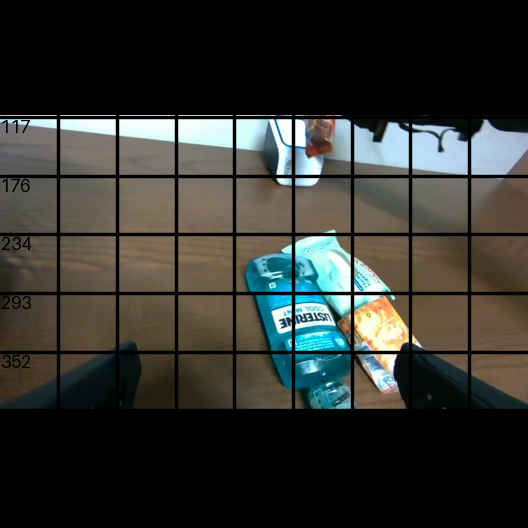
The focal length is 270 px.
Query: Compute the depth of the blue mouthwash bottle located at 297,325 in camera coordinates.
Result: 22.8 cm or so.
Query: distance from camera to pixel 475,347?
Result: That's 30.4 cm.
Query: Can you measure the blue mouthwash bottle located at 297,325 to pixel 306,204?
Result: Just about 28.1 cm.
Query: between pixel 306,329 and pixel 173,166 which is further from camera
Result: That's pixel 173,166.
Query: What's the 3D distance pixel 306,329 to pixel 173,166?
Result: My estimate is 37.2 cm.
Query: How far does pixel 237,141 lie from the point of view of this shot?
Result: 56.2 cm, roughly.
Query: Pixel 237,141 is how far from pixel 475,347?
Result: ~53.1 cm
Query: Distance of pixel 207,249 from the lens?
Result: Somewhere near 32.6 cm.
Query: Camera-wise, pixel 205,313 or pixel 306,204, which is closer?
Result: Pixel 205,313 is in front.
